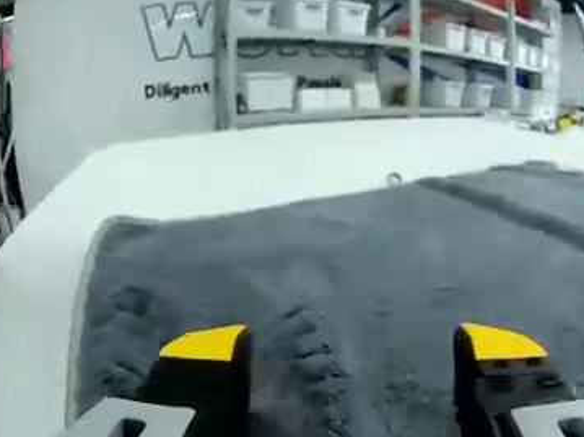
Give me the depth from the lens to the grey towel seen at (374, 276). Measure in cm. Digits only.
23.7

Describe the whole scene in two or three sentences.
A gripper with two yellow-tipped black fingers is positioned over a grey cloth on a white table. Behind the table, metal shelves hold rows of white bins and some red and blue items. A pale wall to the left and behind the shelves carries large outlined lettering and smaller dark text.

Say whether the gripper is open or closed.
The gripper is open, with a wide gap between its fingers.

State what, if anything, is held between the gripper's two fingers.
Nothing is held between the gripper's fingers.

